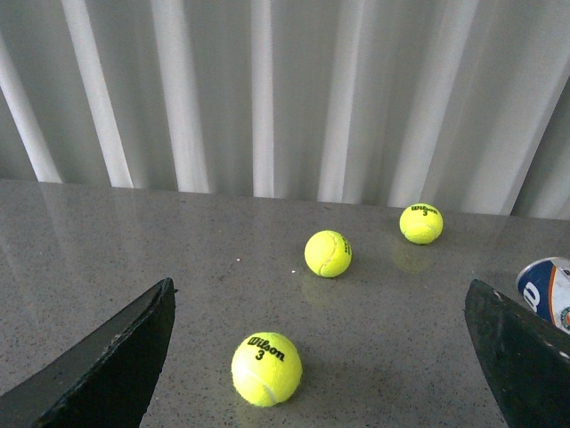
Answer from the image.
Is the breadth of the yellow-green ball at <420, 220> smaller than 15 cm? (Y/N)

Y

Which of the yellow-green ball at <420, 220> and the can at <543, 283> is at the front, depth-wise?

the can

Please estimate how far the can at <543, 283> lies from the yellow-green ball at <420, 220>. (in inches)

7.7 in

